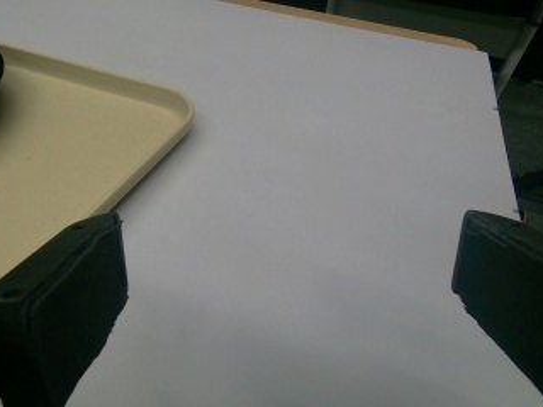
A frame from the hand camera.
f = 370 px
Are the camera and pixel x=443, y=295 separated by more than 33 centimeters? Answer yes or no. No.
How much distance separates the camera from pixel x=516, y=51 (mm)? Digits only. 1332
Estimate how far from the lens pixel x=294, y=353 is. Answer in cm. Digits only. 15.4
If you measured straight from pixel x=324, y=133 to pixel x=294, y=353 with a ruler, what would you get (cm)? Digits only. 16.7
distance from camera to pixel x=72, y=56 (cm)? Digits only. 31.1
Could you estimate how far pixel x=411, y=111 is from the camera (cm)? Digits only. 30.7
